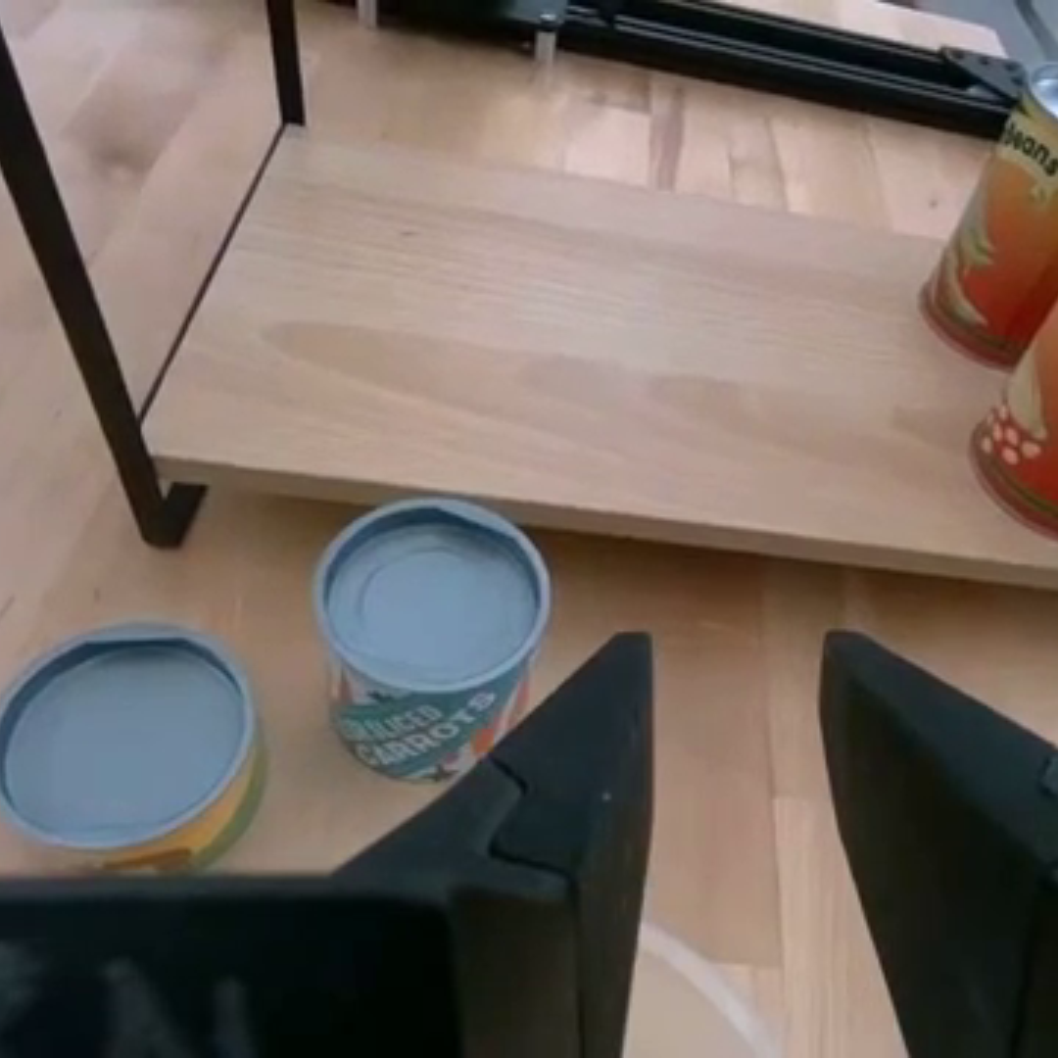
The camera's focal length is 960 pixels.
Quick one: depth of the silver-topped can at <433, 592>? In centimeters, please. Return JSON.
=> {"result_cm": 27.0}
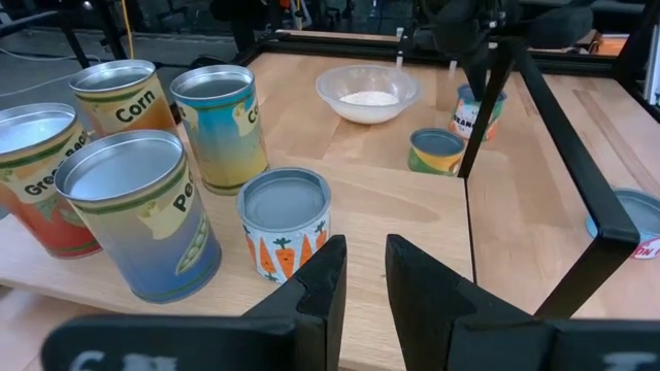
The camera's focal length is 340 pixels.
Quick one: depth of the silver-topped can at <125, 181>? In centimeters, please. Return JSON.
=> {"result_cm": 18.2}
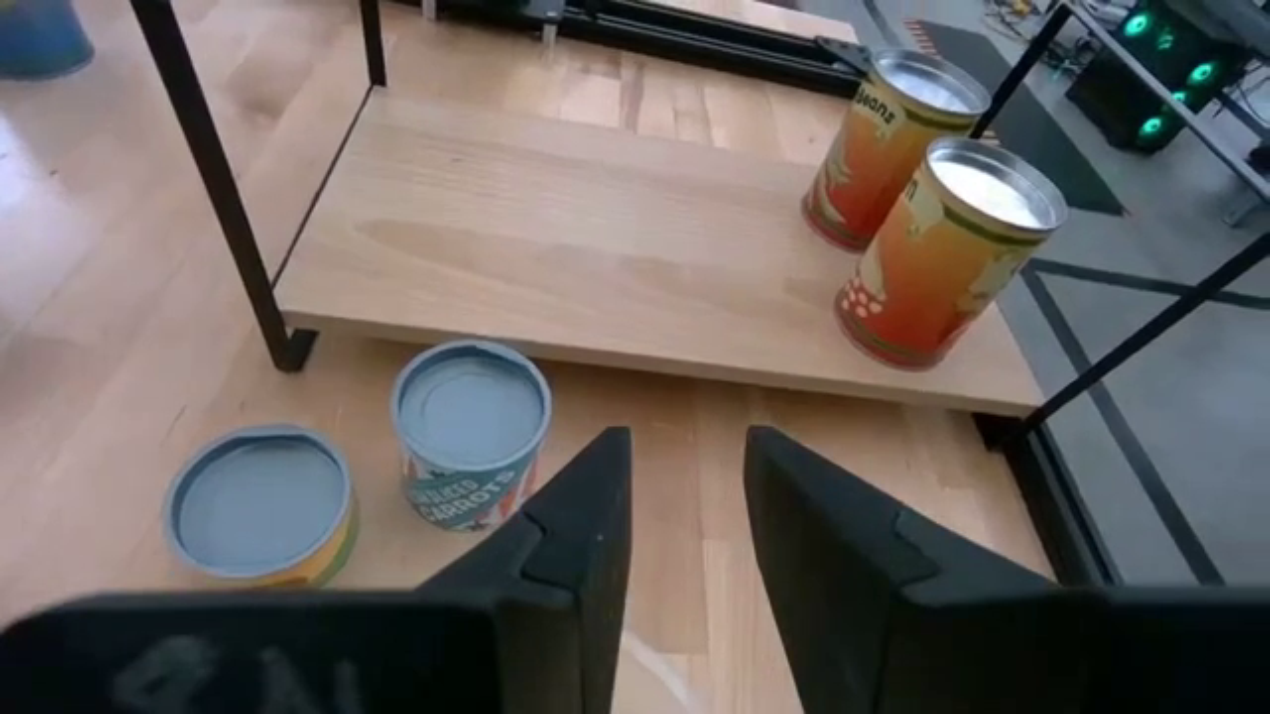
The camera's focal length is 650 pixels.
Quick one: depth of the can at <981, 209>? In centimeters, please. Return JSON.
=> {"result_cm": 27.7}
